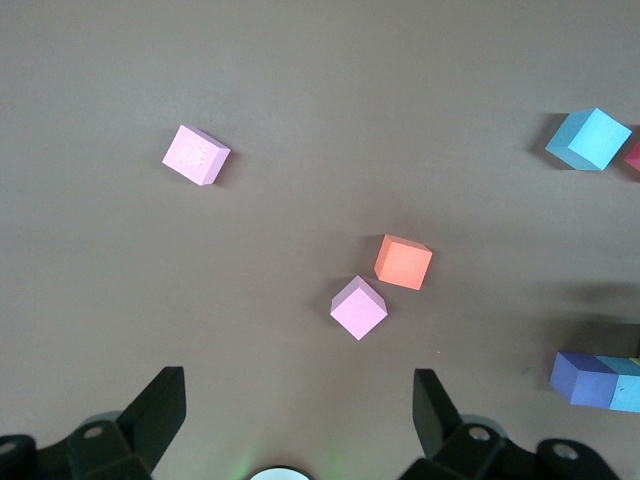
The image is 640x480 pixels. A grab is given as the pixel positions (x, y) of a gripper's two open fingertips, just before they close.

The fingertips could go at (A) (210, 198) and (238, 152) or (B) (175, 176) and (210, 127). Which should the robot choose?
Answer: B

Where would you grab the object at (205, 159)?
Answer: [[183, 181], [213, 129]]

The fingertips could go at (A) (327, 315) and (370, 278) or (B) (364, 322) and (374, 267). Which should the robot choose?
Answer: A

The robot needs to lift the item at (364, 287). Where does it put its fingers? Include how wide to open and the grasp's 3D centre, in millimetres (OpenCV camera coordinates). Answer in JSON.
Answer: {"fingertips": [[342, 286], [388, 307]], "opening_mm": 78, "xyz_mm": [65, 81, 598]}

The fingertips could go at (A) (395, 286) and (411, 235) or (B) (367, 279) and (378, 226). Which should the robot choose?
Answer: A

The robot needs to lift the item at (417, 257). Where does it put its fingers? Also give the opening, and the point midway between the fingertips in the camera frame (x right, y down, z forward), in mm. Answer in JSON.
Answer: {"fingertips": [[393, 286], [409, 234]], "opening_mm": 85, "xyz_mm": [118, 25, 587]}

